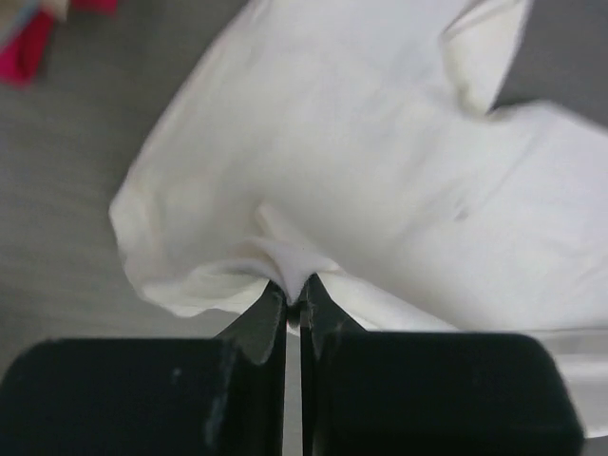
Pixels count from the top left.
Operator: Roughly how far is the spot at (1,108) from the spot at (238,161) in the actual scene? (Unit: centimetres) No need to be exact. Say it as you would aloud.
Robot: Fifteen centimetres
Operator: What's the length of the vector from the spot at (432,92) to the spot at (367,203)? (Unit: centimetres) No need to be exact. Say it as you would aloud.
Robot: Eleven centimetres
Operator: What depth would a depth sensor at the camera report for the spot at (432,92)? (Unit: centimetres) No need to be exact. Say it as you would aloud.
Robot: Thirty-one centimetres
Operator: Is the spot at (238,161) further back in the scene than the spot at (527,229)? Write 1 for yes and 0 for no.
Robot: 0
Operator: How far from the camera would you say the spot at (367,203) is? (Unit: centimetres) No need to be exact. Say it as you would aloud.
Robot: Thirty-one centimetres
